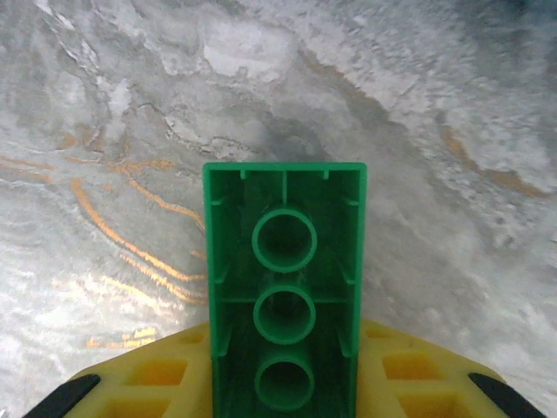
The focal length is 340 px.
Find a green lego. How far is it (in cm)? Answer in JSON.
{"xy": [285, 222], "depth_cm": 8.9}
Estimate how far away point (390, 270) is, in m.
0.099
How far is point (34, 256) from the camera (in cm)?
10.0
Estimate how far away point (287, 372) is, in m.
0.082
